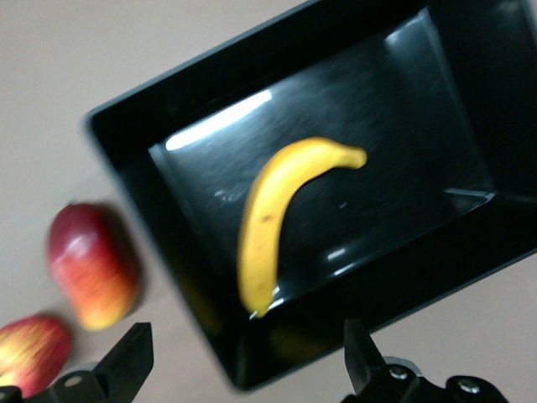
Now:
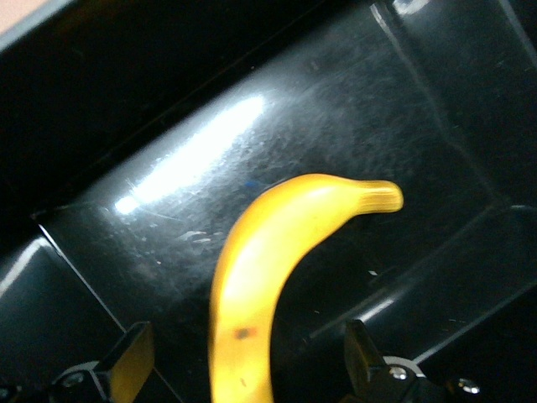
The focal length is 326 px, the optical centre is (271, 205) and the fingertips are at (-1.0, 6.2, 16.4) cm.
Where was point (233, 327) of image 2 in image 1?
[262, 214]
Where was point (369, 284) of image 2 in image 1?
[340, 212]
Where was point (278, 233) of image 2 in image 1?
[294, 166]
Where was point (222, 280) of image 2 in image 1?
[258, 190]
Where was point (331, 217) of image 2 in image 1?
[322, 163]
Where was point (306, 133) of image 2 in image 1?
[314, 117]
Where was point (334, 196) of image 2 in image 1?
[325, 152]
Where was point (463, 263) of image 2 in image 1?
[397, 208]
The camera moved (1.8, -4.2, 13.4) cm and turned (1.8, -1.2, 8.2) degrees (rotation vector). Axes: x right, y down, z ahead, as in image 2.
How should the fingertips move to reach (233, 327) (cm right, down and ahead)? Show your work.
Match in image 1: (262, 214)
Lens distortion: small
Corrected for the turn = (262, 214) rotated by (-1.8, 1.2, -8.2) degrees = (271, 225)
Disparity in y = 225 - 327 = -102 px
Pixels from centre = 225 - 205 = 20 px
Depth = (focal length × move down - pixels from centre × move ahead) / disparity = (326 × (-4.2) - 20 × 13.4) / (-102) = (-1369.2 - 268) / (-102) = -1637.2 / (-102) = 16.1 cm
Right of the camera = (x - centre x) × depth / focal length = (233 - 271) × 16.1 / 326 = -1.9 cm
Down from the camera = (y - centre y) × depth / focal length = (327 - 205) × 16.1 / 326 = 6.0 cm
Offset = (right, down, depth) - fingertips = (-1.9, 6.0, 16.1) - (-1.0, 6.2, 16.4) = (-0.9, -0.2, -0.3) cm
Between the fingers? yes
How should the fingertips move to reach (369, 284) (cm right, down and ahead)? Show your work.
Match in image 1: (340, 212)
Lens distortion: small
Corrected for the turn = (340, 212) rotated by (-1.8, 1.2, -8.2) degrees = (348, 212)
Disparity in y = 212 - 284 = -72 px
Pixels from centre = 212 - 205 = 7 px
Depth = (focal length × move down - pixels from centre × move ahead) / disparity = (326 × (-4.2) - 7 × 13.4) / (-72) = (-1369.2 - 93.8) / (-72) = -1463 / (-72) = 20.3 cm
Right of the camera = (x - centre x) × depth / focal length = (369 - 271) × 20.3 / 326 = 6.1 cm
Down from the camera = (y - centre y) × depth / focal length = (284 - 205) × 20.3 / 326 = 4.9 cm
Offset = (right, down, depth) - fingertips = (6.1, 4.9, 20.3) - (-1.0, 6.2, 16.4) = (7.1, -1.3, 3.9) cm
Between the fingers? no
